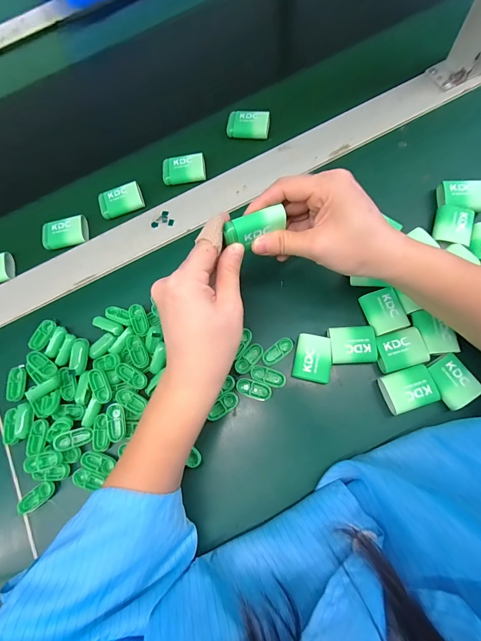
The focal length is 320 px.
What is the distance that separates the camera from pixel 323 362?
0.971 ft

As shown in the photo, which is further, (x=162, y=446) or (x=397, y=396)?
(x=397, y=396)

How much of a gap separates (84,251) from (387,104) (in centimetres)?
40.4

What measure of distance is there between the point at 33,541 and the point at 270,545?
0.730 feet

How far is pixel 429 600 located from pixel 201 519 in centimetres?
17.5

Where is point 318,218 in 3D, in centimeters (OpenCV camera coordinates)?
(6.0, -7.8, 24.0)

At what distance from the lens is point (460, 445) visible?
22.2 centimetres

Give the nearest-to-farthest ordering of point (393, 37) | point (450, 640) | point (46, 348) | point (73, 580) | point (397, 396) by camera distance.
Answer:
point (450, 640)
point (73, 580)
point (397, 396)
point (46, 348)
point (393, 37)

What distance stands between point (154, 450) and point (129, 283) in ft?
0.675

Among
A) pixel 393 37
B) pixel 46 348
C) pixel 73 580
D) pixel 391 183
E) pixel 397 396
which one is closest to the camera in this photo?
pixel 73 580

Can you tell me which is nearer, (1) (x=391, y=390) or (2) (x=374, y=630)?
(2) (x=374, y=630)

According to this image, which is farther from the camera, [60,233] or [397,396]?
[60,233]

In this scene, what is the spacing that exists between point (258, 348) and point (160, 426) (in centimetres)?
12.3

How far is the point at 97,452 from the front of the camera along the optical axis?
0.300 m

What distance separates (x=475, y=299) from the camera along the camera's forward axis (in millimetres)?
230

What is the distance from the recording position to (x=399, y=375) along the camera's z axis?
28.7 cm

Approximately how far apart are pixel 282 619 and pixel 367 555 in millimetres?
65

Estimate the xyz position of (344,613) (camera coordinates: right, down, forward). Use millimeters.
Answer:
(59, 167, 180)

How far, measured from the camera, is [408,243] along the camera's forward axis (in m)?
0.234

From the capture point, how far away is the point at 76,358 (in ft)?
1.027

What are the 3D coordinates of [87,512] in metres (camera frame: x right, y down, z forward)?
(-0.109, 0.136, 0.225)

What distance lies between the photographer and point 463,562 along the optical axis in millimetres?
176

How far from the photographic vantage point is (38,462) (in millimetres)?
294
